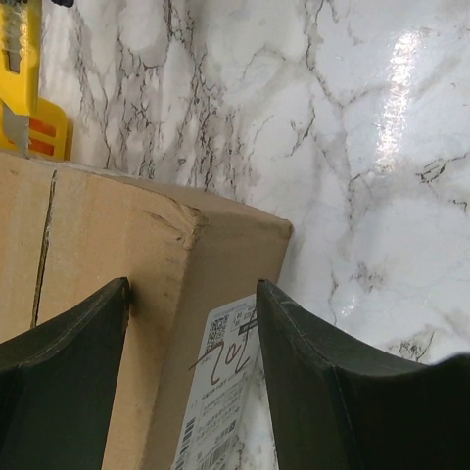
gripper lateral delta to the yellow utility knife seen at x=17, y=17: left: 0.073 m
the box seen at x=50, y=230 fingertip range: 0.074 m
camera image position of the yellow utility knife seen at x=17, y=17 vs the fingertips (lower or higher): higher
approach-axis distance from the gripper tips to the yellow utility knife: 0.091 m
